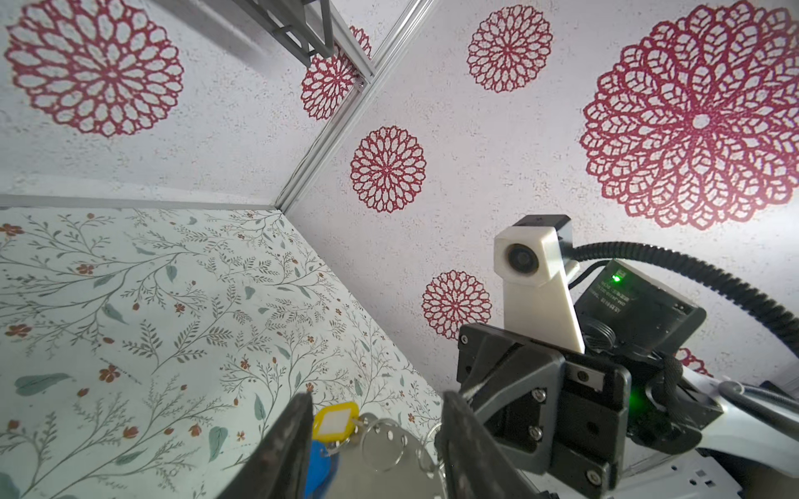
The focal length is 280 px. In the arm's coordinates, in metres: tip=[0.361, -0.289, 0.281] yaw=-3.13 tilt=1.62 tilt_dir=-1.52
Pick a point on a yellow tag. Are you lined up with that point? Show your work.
Yellow tag: at (339, 418)
Going straight down, the gripper lands: below the picture
Offset right in the picture ~ 0.014 m
Offset up in the picture ~ 0.030 m
Picture right, in the arm's axes = (cos(yaw), sin(yaw)) = (cos(-3.13), sin(-3.13)) = (-1.000, -0.012)
Picture up, in the arm's axes = (-sin(yaw), cos(yaw)) = (0.012, -1.000)
Move = offset right * picture right + offset up * picture up = 0.014 * (-1.000, -0.012) + 0.030 * (0.012, -1.000) = (-0.014, -0.030) m
New position = tip + move = (0.361, -0.289) + (-0.014, -0.030) = (0.347, -0.319) m
Distance to move = sqrt((-0.014)**2 + (-0.030)**2) = 0.033 m
Lined up (within 0.02 m)? 0.033 >= 0.02, so no
